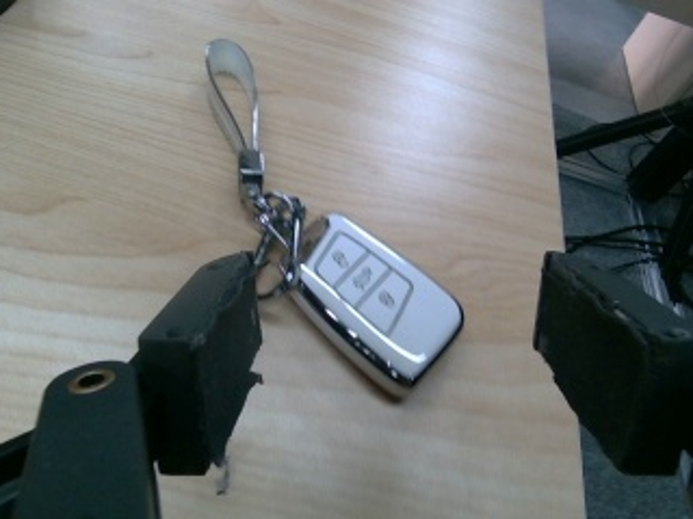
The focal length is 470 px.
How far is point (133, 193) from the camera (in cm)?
18.1
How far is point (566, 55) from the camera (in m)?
1.737
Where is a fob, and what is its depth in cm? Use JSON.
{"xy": [388, 316], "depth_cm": 15.5}
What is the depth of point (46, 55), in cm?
21.5
